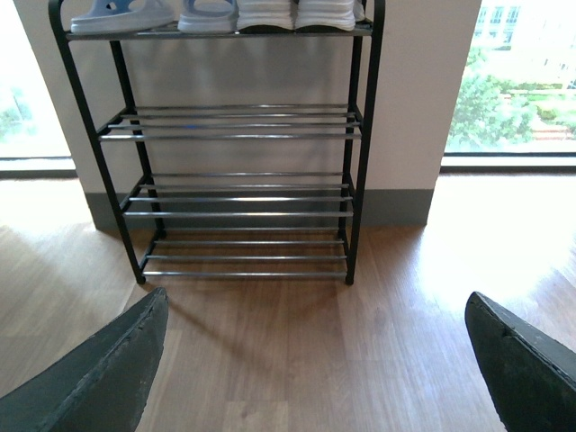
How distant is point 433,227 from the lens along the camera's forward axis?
3.332 feet

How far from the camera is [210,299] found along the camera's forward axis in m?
0.791

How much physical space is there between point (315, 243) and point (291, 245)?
68 millimetres

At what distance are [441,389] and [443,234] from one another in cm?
47.8

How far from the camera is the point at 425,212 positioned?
3.347 feet

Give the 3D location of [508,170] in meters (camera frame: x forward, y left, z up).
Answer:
(1.282, -0.792, 0.179)

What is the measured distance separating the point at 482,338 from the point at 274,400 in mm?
585

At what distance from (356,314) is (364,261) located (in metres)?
0.177

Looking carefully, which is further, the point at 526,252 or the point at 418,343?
the point at 526,252

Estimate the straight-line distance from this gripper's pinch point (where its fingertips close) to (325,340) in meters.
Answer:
0.638

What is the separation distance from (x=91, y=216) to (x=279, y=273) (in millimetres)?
628

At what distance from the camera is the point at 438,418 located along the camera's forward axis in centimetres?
57.1

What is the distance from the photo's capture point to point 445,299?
784 millimetres

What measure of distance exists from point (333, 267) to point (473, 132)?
74.7 centimetres

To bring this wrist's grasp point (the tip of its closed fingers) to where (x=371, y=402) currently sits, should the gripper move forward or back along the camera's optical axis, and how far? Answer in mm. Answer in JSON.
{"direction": "forward", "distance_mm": 495}

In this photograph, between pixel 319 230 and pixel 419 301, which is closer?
pixel 419 301

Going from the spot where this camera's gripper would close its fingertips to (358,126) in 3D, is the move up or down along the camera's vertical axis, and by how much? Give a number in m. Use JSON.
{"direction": "up", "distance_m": 0.205}

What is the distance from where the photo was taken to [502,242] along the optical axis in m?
0.950

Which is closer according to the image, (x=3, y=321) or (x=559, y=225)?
(x=3, y=321)

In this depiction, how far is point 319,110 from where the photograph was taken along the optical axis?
0.839 metres

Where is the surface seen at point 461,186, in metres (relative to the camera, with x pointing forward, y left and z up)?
(1.212, -0.587, 0.113)

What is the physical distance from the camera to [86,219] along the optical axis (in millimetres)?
1098

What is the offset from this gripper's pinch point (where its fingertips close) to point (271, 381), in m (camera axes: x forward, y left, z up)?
(0.531, 0.038, -0.262)

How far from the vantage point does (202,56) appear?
0.769 m

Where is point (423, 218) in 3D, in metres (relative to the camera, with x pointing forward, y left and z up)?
(1.030, -0.389, 0.005)
